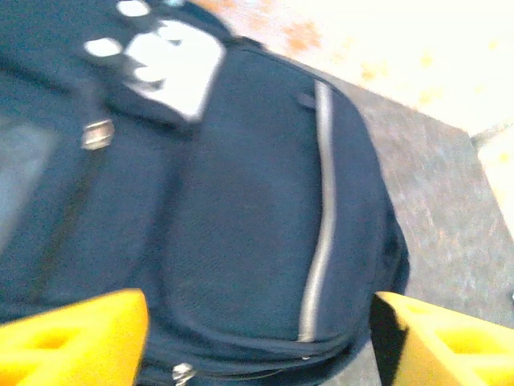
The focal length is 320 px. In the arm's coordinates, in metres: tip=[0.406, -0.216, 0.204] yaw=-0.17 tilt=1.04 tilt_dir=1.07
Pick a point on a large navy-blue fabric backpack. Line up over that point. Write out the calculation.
Large navy-blue fabric backpack: pixel (240, 202)
Going straight down, the gripper lands at: (163, 338)
Gap right in the image ≈ 0.031 m
Gap up in the image ≈ 0.083 m
Image right, in the arm's axes = (cos(yaw), sin(yaw)) = (cos(-0.17), sin(-0.17)) = (0.986, -0.169)
Image up, in the arm's axes = (-sin(yaw), cos(yaw)) = (0.169, 0.986)
Move = gap right × image right + gap up × image up = 0.031 × (0.986, -0.169) + 0.083 × (0.169, 0.986) = (0.045, 0.077) m
Target = tip + move = (0.406, -0.216) + (0.045, 0.077) = (0.451, -0.139) m
Length of the move = √(0.045² + 0.077²) = 0.089 m
Lined up before moving (within 0.02 m)? 0.089 ≥ 0.02, so no
